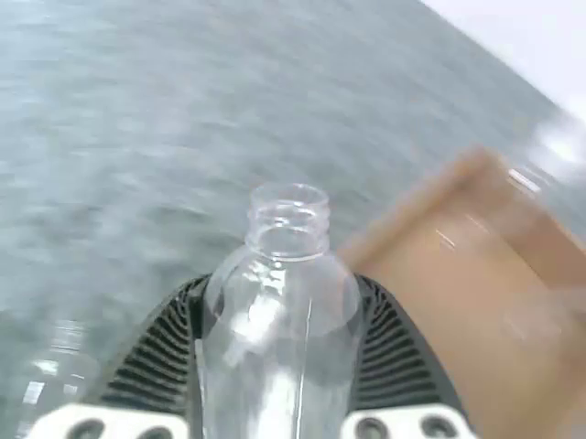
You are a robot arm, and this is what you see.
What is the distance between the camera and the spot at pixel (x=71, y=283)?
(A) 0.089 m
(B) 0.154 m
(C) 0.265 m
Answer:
C
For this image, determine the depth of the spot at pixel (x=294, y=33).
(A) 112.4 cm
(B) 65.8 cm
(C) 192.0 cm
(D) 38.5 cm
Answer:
D
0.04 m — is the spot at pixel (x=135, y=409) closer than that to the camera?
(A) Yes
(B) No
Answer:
B
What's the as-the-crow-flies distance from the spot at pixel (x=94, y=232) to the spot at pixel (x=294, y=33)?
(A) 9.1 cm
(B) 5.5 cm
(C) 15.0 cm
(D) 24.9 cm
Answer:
D
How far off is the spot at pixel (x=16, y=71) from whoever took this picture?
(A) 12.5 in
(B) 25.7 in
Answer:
A
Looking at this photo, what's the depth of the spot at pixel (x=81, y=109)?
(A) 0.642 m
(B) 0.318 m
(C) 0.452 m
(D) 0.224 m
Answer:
B
